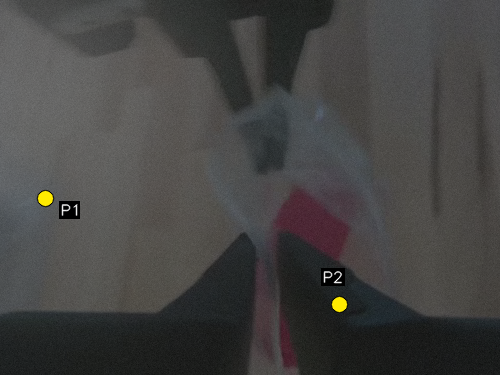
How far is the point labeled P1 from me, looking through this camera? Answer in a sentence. The camera sees the point labeled P1 at a depth of 35.1 centimetres.
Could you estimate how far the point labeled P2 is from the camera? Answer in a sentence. The scene depth at the point labeled P2 is 6.2 centimetres.
